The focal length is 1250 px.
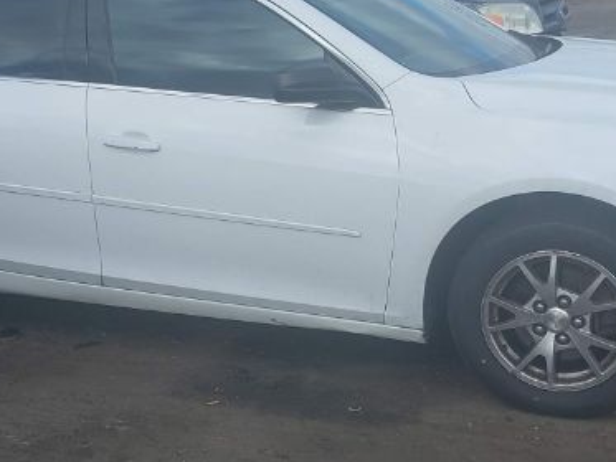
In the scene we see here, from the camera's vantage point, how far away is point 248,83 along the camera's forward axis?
4.97 metres

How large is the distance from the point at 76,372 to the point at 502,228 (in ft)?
6.33

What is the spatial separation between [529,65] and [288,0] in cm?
112

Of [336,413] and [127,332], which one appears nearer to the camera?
[336,413]

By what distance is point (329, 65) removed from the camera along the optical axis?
4.81 m

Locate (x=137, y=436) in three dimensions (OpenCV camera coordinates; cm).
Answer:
(-63, 77, 462)

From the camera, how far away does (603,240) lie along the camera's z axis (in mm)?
4474

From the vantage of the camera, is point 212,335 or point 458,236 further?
point 212,335

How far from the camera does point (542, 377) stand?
4.67 m

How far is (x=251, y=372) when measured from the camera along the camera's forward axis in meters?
5.24

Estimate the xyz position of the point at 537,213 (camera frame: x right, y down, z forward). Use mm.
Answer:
(837, -64, 4600)

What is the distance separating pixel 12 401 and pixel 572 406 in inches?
86.1

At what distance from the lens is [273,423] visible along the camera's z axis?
471 cm

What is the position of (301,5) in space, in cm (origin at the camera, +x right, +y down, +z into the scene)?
(-3, -91, 502)

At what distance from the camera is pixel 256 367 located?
5291mm

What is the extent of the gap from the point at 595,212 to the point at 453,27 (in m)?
1.47

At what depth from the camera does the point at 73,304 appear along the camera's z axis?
6213mm

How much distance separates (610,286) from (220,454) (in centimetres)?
152

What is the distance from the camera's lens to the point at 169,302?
5.19m

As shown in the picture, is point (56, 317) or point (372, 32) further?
point (56, 317)

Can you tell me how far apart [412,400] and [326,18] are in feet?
5.07
